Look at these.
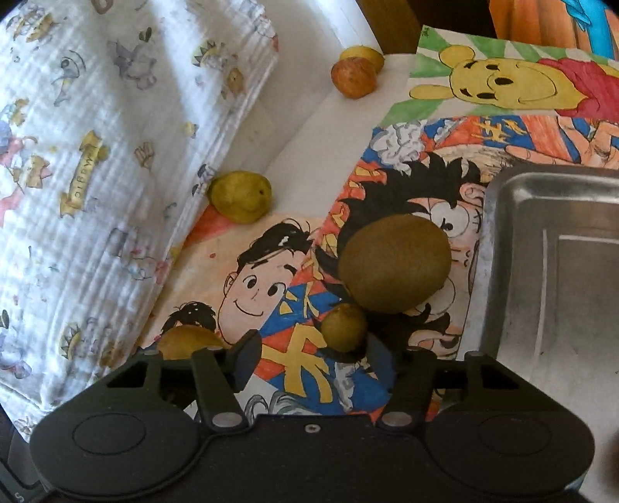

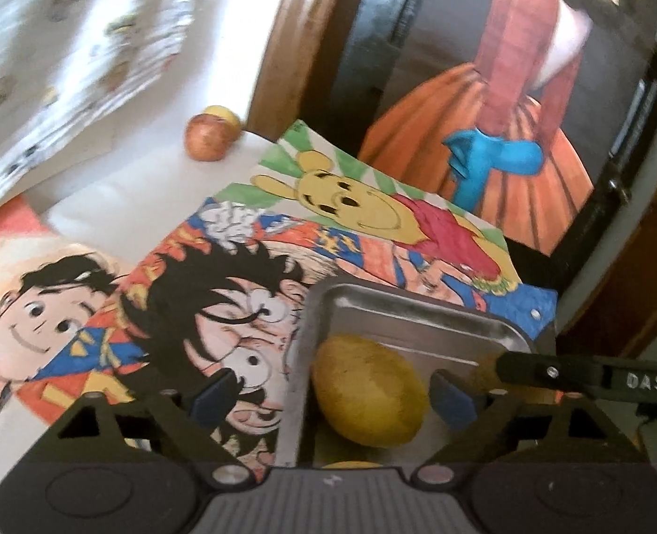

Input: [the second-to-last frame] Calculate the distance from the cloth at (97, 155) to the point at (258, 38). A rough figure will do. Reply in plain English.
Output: A string stretched from the cloth at (97, 155) to the point at (258, 38) would measure 22 cm.
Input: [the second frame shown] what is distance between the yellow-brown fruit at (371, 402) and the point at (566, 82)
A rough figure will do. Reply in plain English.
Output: The distance separating the yellow-brown fruit at (371, 402) and the point at (566, 82) is roughly 83 cm.
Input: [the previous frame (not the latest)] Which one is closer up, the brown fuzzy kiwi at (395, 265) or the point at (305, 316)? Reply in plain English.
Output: Out of the brown fuzzy kiwi at (395, 265) and the point at (305, 316), closest to the camera is the brown fuzzy kiwi at (395, 265).
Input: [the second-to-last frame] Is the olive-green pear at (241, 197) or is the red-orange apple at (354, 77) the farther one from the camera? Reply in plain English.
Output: Between the red-orange apple at (354, 77) and the olive-green pear at (241, 197), the one that lies farther from the camera is the red-orange apple.
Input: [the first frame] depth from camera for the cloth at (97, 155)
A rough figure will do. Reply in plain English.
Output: The range from the camera to the cloth at (97, 155) is 18 cm.
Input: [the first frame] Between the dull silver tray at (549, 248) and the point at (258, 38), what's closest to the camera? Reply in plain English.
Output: Of the dull silver tray at (549, 248) and the point at (258, 38), the one in front from the camera's view is the dull silver tray at (549, 248).
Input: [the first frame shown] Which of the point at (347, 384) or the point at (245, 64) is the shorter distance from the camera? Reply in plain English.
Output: Depth-wise, of the point at (347, 384) and the point at (245, 64), the nearer is the point at (347, 384).
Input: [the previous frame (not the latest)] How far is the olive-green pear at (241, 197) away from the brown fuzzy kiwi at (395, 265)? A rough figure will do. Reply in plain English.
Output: Measured point to point, the olive-green pear at (241, 197) and the brown fuzzy kiwi at (395, 265) are 18 cm apart.
